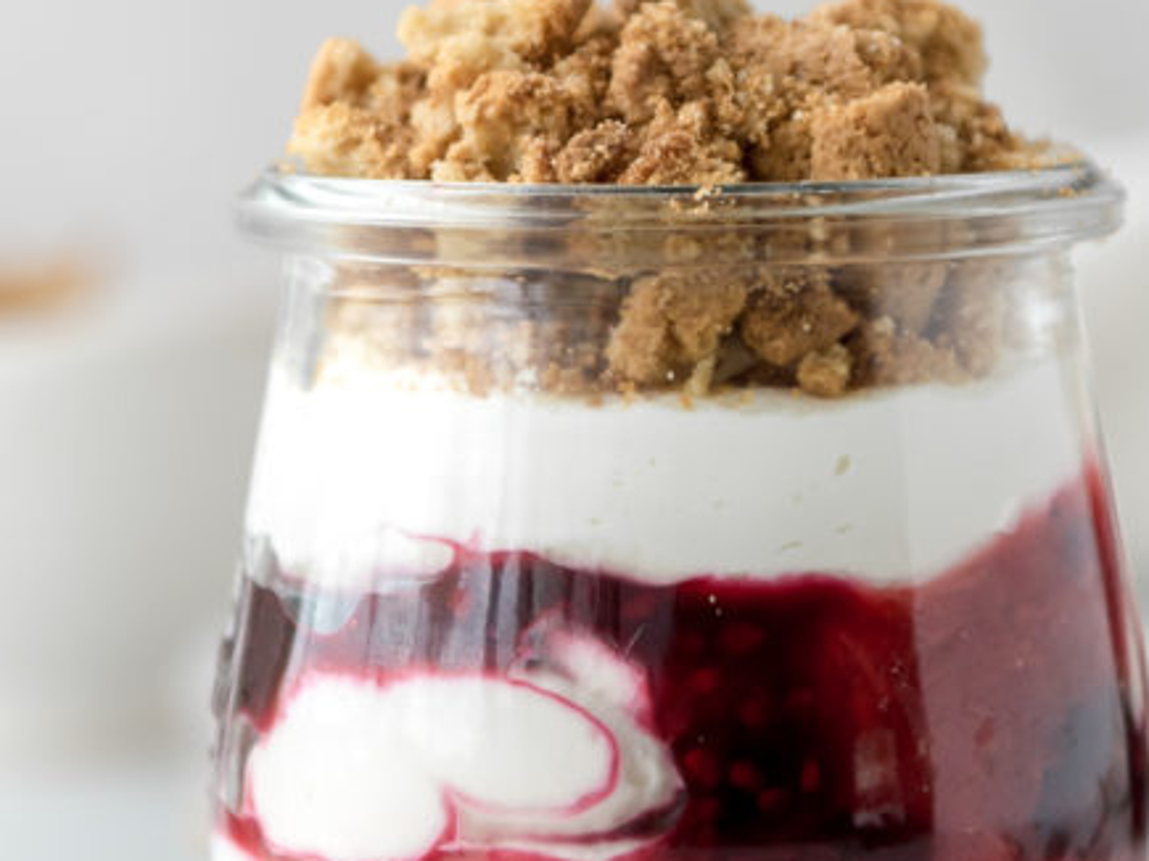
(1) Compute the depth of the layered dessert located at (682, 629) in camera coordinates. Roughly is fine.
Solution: I'd say 377 mm.
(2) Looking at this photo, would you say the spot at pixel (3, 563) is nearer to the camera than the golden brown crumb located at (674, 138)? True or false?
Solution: false
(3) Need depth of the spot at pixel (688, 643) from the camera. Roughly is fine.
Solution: It's about 376 mm away.
